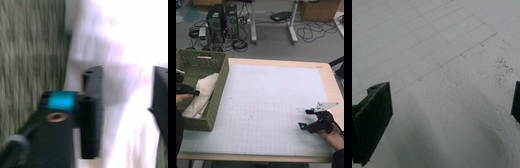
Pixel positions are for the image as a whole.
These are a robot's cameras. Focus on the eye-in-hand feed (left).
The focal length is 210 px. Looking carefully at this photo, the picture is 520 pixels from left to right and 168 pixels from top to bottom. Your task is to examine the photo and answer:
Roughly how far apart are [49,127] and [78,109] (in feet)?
0.046

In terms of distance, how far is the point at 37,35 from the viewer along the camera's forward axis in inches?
5.48

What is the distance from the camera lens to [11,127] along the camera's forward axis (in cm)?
13.4

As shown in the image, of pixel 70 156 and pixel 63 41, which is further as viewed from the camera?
pixel 63 41

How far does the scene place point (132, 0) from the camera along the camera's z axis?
126 millimetres

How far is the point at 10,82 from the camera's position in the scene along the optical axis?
0.440 feet

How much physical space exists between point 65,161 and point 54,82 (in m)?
0.090

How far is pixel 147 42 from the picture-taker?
120 mm

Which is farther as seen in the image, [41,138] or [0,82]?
[0,82]

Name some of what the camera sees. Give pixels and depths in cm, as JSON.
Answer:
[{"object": "cloth", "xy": [125, 20], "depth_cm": 12.1}]

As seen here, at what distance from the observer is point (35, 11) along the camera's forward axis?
0.139m

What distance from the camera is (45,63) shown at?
0.140 meters

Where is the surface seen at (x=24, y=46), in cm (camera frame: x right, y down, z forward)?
(-3.7, -2.4, 13.7)

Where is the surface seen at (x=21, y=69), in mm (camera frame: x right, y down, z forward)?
(-39, -9, 136)

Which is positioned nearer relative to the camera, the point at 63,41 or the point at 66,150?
the point at 66,150

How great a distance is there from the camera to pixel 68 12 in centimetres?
14.2

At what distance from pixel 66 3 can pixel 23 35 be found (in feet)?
0.120

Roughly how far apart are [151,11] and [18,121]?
106 mm
